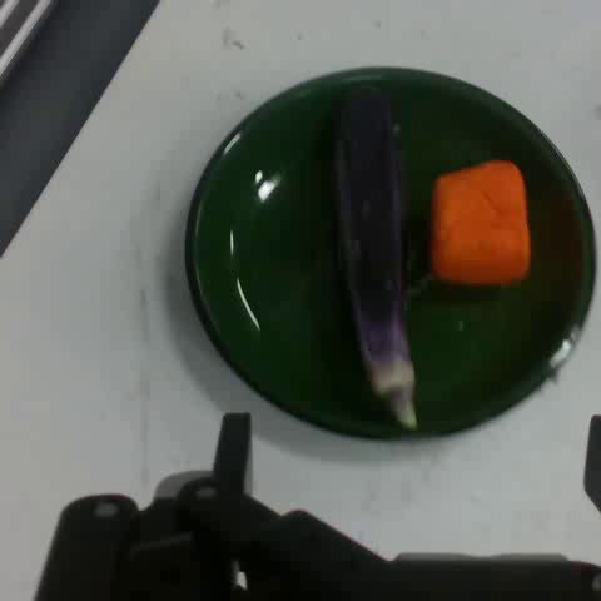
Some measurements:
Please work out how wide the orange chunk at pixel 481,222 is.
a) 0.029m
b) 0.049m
b
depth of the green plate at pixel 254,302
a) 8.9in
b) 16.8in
b
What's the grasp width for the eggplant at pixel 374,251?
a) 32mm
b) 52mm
a
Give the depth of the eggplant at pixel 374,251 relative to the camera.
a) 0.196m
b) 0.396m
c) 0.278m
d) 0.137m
b
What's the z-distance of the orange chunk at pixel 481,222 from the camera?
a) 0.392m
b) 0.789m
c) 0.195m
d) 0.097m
a
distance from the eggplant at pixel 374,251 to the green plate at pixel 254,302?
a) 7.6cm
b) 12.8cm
a
